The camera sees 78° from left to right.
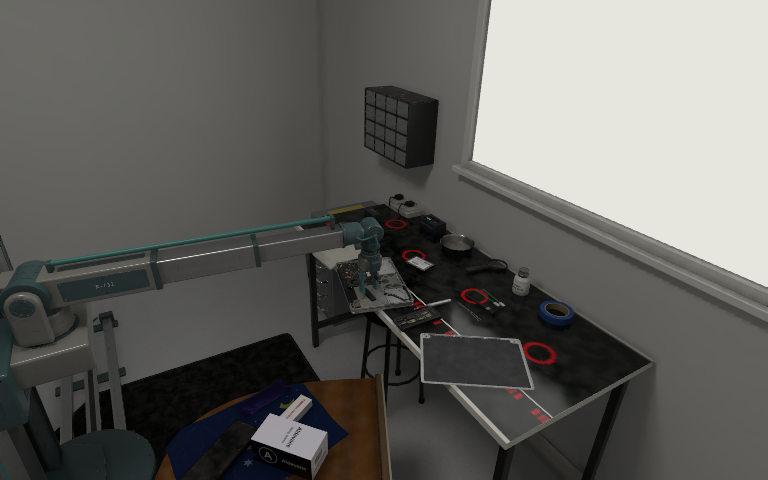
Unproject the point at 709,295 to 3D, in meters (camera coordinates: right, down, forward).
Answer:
(0.887, 0.151, 1.284)

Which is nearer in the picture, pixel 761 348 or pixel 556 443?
pixel 761 348

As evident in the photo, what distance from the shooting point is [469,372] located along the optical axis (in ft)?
4.533

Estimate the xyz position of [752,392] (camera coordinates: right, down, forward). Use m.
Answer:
(0.972, 0.402, 1.243)

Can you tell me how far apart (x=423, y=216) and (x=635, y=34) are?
116.1 cm

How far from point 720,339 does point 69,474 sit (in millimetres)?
2074

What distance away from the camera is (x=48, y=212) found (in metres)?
2.623

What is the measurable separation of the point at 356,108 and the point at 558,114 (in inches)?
58.12

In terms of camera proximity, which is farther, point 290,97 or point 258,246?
point 290,97

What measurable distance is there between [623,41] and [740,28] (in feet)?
0.956

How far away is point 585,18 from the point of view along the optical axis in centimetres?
141.4

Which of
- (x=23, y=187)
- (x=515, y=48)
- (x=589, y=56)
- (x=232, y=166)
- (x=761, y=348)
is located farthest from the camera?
(x=232, y=166)

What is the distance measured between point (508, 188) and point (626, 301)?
1.891ft

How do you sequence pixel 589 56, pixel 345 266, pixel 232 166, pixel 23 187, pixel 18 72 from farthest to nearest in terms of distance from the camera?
1. pixel 232 166
2. pixel 23 187
3. pixel 18 72
4. pixel 345 266
5. pixel 589 56

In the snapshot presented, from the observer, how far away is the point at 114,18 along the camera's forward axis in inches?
95.18

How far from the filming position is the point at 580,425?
1794 millimetres

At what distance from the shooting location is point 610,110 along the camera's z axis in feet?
4.619

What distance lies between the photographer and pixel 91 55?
2432 millimetres

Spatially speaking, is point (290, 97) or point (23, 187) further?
point (290, 97)

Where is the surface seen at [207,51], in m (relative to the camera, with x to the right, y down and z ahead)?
(-1.012, -1.081, 2.700)

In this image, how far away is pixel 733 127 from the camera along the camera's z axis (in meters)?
1.144

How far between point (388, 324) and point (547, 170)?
0.775 meters

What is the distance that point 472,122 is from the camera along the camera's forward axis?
1905mm
